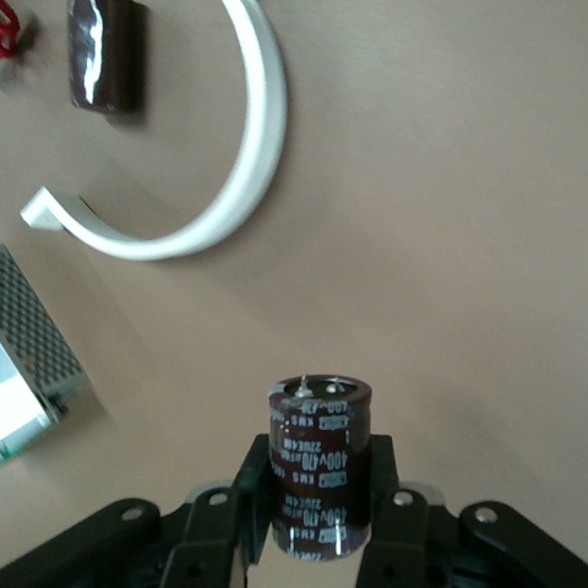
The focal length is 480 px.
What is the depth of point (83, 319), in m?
0.309
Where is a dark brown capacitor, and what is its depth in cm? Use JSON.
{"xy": [315, 453], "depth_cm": 12.6}
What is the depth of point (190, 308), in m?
0.283
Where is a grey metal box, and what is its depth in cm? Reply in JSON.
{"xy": [5, 355], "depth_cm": 28.2}
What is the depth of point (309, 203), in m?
0.250
